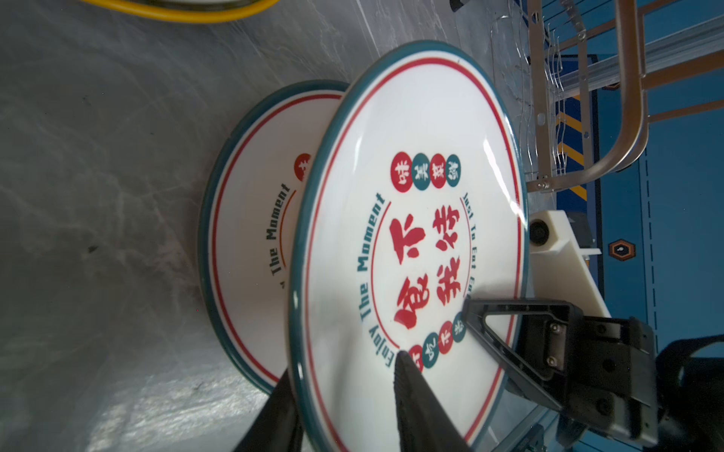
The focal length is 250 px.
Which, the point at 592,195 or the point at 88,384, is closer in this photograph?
the point at 88,384

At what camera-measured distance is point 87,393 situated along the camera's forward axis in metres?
0.106

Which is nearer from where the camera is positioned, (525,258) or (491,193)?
(491,193)

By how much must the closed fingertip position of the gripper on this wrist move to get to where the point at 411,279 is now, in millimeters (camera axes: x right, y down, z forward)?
(31, -21, 44)

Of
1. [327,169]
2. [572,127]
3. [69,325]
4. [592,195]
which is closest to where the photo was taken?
[327,169]

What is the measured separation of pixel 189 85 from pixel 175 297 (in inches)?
4.04

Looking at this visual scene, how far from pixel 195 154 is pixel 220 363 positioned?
0.106m

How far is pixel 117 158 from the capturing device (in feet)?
0.375

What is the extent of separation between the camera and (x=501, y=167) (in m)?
0.177

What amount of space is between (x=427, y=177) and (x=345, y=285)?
0.075m

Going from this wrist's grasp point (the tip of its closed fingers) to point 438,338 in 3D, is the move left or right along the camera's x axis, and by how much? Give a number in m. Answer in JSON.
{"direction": "right", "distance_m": 0.052}

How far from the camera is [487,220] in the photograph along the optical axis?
0.182m

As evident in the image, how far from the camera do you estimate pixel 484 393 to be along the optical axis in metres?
0.168

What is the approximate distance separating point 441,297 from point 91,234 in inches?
7.08

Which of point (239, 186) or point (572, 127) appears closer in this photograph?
point (239, 186)

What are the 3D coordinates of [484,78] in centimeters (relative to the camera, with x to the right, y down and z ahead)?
(7.5, -7.7, 14.5)

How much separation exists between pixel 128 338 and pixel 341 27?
0.758 feet

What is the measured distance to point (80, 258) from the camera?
10.6cm

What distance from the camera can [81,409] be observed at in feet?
0.343

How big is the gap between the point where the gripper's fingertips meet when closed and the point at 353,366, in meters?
0.006

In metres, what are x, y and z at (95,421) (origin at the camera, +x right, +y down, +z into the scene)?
(-0.109, 0.079, 0.107)

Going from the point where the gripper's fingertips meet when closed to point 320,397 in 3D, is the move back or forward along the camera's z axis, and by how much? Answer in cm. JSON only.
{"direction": "back", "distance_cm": 1.7}

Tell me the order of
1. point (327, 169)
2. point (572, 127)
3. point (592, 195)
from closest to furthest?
1. point (327, 169)
2. point (592, 195)
3. point (572, 127)

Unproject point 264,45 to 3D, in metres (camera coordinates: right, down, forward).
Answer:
(-0.057, -0.104, 0.159)

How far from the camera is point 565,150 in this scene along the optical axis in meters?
0.694

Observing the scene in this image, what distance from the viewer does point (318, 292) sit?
0.082 metres

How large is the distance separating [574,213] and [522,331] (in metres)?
0.108
